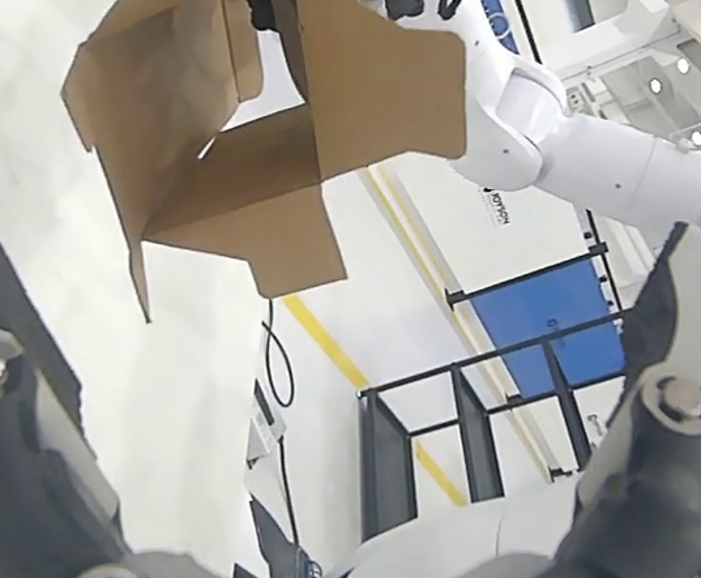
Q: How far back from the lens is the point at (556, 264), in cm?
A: about 384.9 centimeters
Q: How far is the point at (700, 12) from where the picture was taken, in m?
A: about 5.143 meters
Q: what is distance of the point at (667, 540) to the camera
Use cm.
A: about 6.8 centimeters
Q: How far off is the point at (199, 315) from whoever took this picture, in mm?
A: about 548 millimeters
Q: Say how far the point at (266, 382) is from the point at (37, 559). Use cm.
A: about 183.3 centimeters
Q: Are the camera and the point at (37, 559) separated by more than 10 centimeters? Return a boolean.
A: false
